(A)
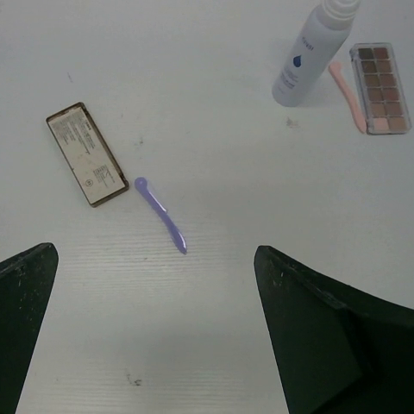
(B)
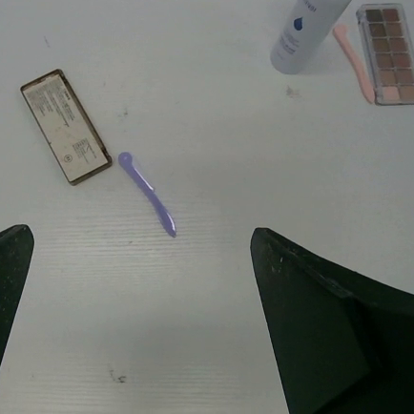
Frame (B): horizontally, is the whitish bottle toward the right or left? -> right
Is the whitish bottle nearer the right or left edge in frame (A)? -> right
